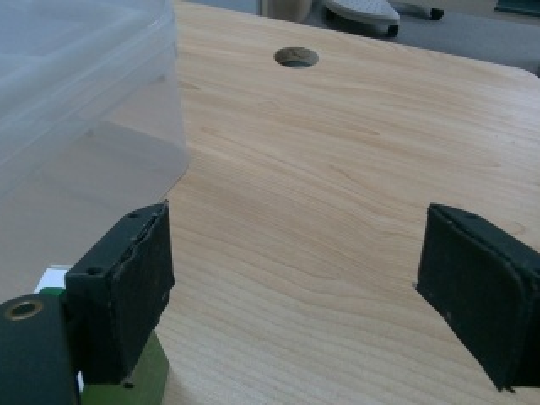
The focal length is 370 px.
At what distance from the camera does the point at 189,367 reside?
0.19 meters

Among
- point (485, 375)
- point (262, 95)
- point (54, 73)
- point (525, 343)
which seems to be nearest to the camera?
point (525, 343)

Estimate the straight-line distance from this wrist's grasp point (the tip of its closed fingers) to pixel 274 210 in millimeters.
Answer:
144

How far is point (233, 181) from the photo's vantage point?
0.28 m

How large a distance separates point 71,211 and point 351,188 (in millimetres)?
185

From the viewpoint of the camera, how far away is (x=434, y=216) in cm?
9.1

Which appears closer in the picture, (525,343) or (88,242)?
(525,343)

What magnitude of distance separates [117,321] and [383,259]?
193 millimetres

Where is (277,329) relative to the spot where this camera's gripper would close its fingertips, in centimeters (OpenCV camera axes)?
(-0.3, 6.3, 8.8)

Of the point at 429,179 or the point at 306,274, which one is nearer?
the point at 306,274

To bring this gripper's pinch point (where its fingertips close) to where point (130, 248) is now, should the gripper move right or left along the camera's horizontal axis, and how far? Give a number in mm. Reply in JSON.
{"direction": "left", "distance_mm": 36}

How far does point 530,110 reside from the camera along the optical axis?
0.35m

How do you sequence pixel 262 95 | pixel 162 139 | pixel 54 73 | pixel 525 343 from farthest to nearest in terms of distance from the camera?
1. pixel 262 95
2. pixel 162 139
3. pixel 54 73
4. pixel 525 343

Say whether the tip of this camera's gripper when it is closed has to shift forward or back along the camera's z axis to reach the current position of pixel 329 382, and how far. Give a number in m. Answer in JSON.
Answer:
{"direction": "forward", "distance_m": 0.070}

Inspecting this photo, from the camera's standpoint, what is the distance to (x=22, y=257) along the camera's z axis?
0.17 metres

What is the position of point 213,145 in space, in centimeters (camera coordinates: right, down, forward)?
(-4.7, -4.7, 30.2)

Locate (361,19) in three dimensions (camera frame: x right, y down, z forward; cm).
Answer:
(43.9, -87.5, 175.0)

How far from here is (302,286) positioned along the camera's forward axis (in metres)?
0.22

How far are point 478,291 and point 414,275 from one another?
0.512 ft

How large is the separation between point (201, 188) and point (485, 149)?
235 mm

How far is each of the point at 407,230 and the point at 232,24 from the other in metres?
0.36

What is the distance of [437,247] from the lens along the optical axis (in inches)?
3.58

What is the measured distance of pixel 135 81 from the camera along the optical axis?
0.19 metres

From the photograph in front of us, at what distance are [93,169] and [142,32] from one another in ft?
0.25

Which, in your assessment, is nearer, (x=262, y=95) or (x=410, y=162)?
(x=410, y=162)

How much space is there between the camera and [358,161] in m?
0.29

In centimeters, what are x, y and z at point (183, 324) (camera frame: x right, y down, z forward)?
(-4.8, 6.7, 20.1)
